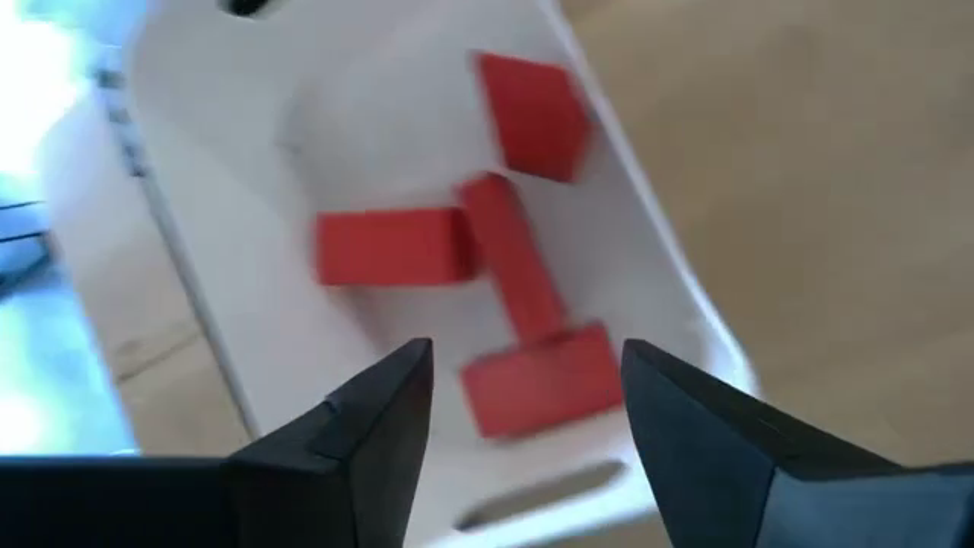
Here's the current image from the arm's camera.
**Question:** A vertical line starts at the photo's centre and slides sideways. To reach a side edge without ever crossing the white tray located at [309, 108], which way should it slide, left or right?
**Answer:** right

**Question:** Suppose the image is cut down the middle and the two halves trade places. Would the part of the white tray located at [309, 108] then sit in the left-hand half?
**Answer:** no

